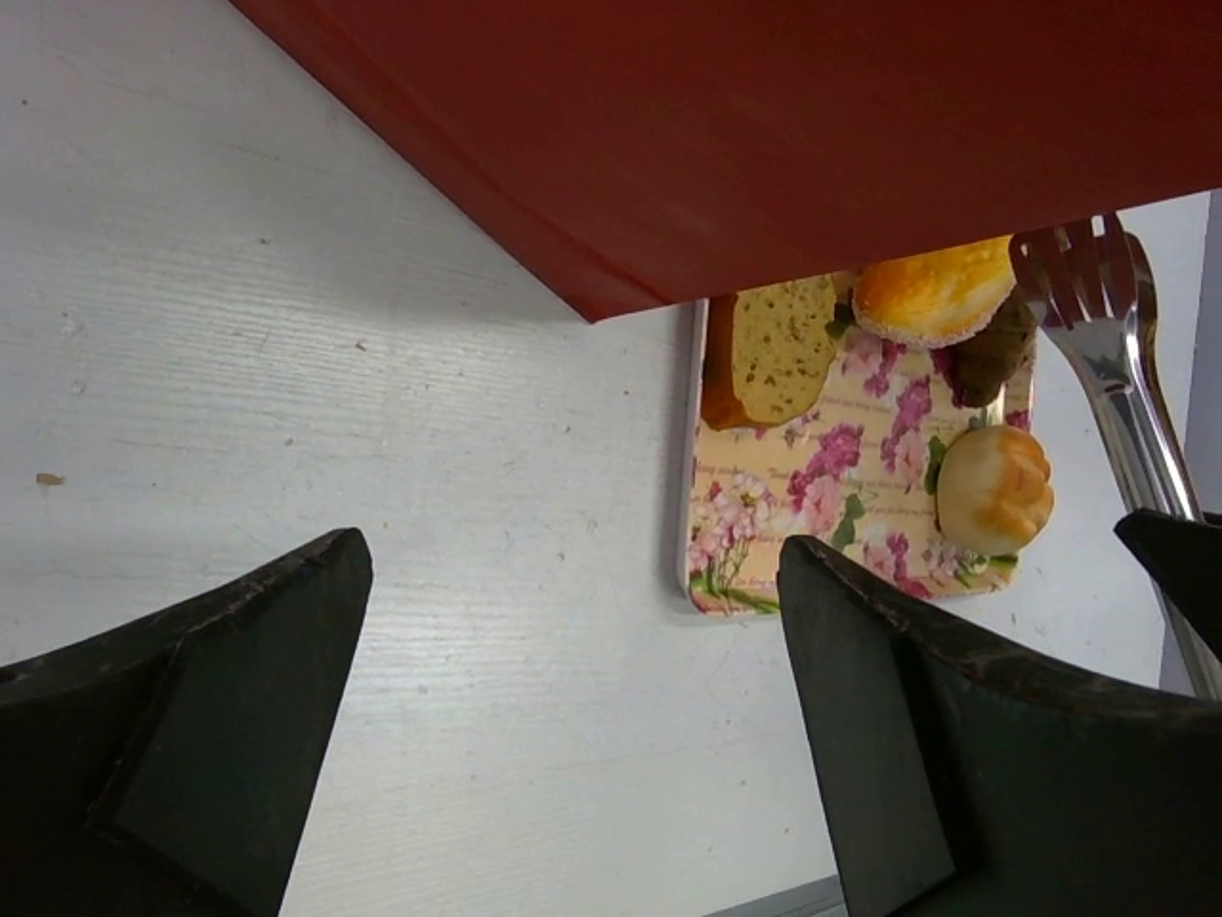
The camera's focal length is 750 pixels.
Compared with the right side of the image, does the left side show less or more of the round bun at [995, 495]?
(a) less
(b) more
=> a
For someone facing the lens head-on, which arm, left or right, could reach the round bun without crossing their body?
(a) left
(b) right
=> a
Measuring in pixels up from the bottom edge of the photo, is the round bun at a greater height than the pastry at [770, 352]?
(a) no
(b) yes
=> a
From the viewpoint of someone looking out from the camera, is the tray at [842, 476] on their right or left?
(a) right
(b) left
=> a
